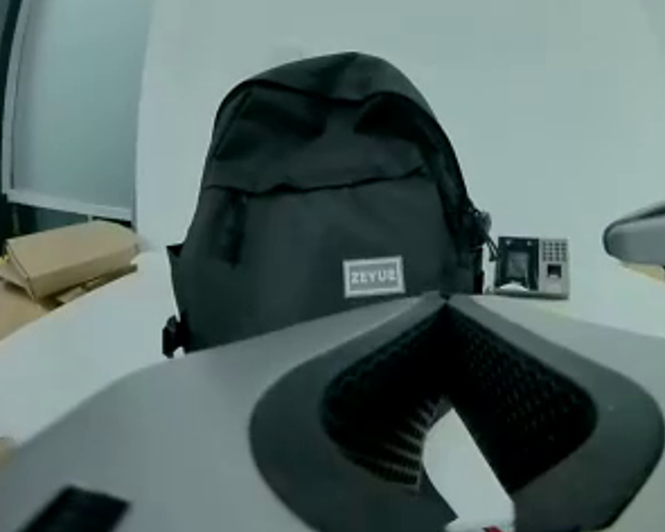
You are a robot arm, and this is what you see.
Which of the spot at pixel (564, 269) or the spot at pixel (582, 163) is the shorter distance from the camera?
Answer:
spot at pixel (564, 269)
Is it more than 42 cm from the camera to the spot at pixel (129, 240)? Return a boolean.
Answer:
true
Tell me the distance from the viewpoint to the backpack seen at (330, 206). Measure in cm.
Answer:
32.1
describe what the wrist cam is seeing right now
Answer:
A dark backpack with a light label on the front stands upright on a pale surface against a plain wall. A small device with a keypad and screen sits to its right, and brown cardboard is off to the left. The gripper's grey body and dark ribbed fingers fill the bottom of the view.
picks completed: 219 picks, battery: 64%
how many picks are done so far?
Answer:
219 picks have been completed so far.
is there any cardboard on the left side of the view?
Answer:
Yes, on the left.
